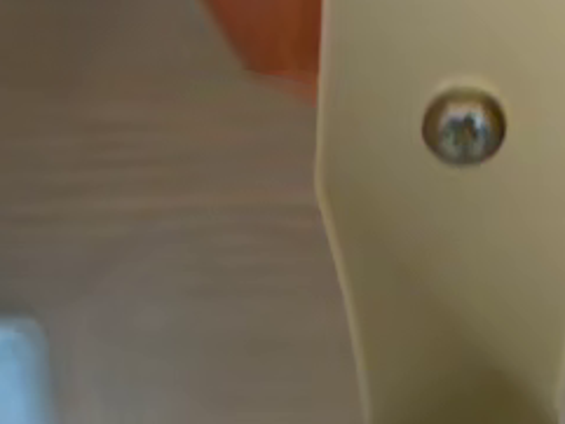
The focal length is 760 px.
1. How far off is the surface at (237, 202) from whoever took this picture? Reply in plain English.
Close to 26.6 centimeters.
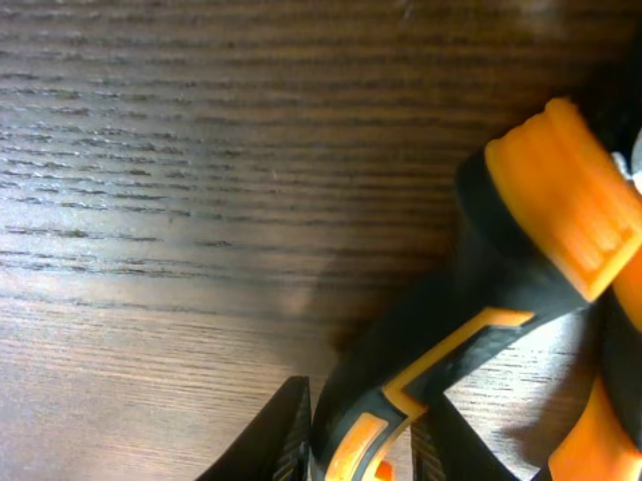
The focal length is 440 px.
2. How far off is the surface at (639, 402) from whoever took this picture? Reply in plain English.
Close to 5.9 centimeters.
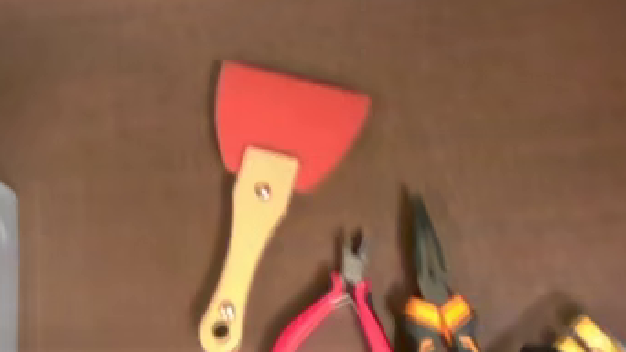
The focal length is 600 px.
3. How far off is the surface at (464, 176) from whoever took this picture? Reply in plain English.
Close to 39.6 centimeters.
